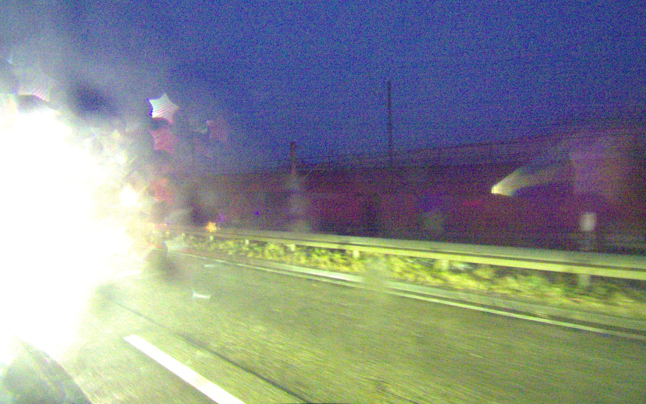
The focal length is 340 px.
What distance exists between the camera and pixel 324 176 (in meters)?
22.1

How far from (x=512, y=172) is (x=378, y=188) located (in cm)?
822

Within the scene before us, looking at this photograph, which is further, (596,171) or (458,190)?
(458,190)

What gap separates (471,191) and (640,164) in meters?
6.77

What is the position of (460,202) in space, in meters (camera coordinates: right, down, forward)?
(10.12, 0.13, 23.85)

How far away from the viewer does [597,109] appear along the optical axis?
1831cm

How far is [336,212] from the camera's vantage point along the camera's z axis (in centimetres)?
3217

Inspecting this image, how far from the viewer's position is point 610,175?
12526 millimetres

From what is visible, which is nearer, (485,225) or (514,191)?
(514,191)

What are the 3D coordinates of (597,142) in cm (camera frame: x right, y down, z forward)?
(1542, -310, 1851)

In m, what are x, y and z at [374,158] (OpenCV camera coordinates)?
(4.88, -3.51, 28.82)

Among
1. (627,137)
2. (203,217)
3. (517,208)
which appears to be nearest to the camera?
(627,137)

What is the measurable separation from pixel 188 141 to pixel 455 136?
34566 millimetres

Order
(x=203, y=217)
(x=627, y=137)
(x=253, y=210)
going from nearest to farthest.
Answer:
(x=627, y=137) < (x=253, y=210) < (x=203, y=217)

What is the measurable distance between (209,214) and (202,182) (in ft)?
61.7

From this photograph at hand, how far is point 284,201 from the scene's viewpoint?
37745mm

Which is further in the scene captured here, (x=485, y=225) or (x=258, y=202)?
(x=258, y=202)

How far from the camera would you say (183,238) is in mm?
12625

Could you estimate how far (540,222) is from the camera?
67.3 ft

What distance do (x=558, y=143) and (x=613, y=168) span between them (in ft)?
26.9

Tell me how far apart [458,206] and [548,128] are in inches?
280

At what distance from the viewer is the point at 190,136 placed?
148 ft

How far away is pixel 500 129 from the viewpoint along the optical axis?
21.7 metres
